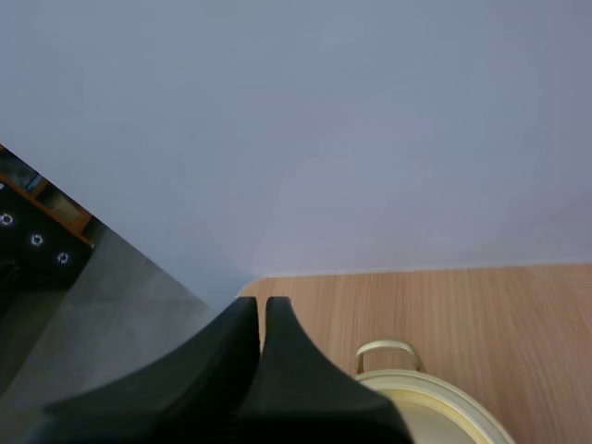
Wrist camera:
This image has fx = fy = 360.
Query: Let me know the depth of pixel <517, 162>. Report lengths in centimeters. Digits only.
Result: 27.1
Query: Determine whether pixel <126, 101> is positioned at a distance of less than 60 centimetres from the camera.
Result: Yes
Query: Using depth, how far is pixel <15, 213> from pixel <376, 173>, in centimeters? Digits only.
Result: 193.6
Query: Looking at this photo, would you say pixel <15, 213> is nearer to the camera than pixel <416, 120>?
Result: No
Query: closer one? pixel <488, 114> / pixel <376, 173>
Result: pixel <488, 114>
